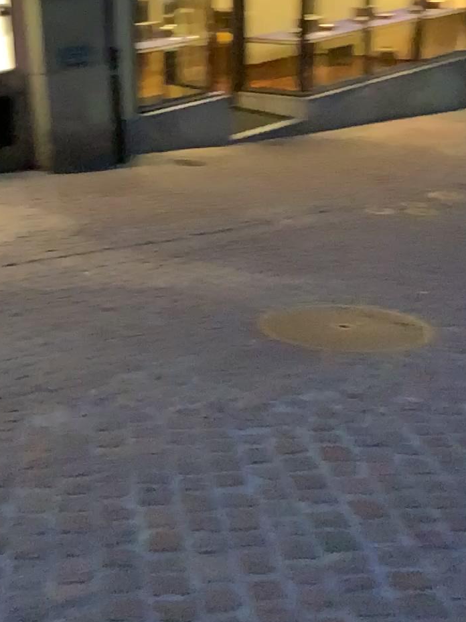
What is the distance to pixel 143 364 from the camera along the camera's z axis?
3.78 metres

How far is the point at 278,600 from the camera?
2374 mm

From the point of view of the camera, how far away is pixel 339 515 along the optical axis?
2753mm

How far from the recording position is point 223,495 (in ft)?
9.27

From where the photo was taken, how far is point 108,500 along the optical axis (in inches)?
109

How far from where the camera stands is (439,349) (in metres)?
4.08

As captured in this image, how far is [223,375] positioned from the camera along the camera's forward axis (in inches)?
146
